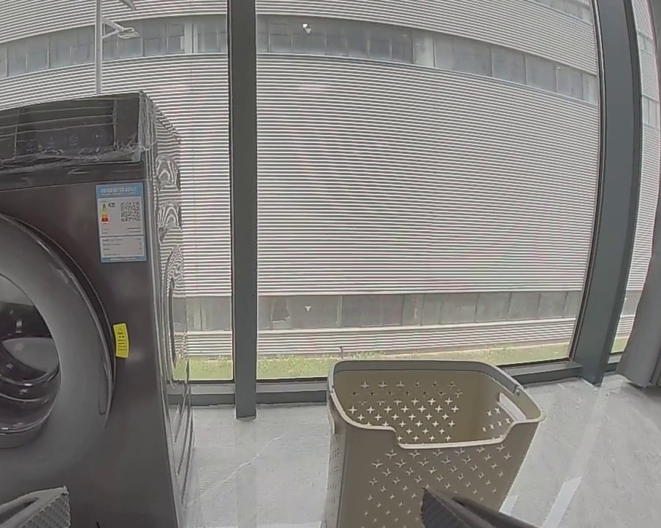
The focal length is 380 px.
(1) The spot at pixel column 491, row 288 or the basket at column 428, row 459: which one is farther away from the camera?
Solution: The spot at pixel column 491, row 288.
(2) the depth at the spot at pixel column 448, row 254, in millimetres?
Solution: 1315 mm.
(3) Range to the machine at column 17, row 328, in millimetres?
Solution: 482 mm.
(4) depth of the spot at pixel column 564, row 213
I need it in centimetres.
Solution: 144 cm.
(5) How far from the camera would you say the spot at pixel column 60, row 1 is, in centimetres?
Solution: 87 cm.
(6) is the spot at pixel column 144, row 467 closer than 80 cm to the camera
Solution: Yes.
